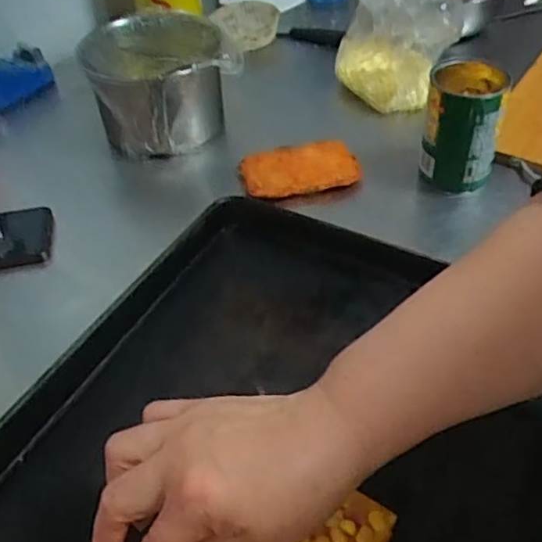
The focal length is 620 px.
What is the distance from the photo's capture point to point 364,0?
25.03 inches

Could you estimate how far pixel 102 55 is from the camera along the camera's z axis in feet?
2.072

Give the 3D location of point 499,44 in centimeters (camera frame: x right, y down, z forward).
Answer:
(33.6, -33.4, 89.5)

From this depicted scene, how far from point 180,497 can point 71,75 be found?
69.6 centimetres

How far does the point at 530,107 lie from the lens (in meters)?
0.688

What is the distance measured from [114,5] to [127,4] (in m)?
0.025

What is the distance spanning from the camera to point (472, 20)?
0.805 meters

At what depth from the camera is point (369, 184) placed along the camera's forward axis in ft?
2.083

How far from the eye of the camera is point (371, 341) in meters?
0.310

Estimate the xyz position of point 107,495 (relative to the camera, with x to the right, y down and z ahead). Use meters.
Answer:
(-0.081, 0.111, 0.308)

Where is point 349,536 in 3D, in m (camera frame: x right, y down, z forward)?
(0.043, 0.143, 0.335)

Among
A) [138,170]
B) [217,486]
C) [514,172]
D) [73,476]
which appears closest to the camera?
[217,486]

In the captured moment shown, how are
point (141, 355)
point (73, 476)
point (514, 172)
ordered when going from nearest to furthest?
point (73, 476) < point (141, 355) < point (514, 172)

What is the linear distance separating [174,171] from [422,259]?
0.321 metres

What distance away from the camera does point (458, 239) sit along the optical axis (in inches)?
22.33

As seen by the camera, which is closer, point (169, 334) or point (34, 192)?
point (169, 334)

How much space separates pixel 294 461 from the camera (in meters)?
0.282

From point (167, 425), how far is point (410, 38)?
516 millimetres

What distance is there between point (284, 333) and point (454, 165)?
9.55 inches

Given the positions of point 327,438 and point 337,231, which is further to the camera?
point 337,231

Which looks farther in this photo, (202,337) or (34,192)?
(34,192)

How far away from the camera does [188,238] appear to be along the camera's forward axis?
56.2cm

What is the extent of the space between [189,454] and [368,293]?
0.897 feet
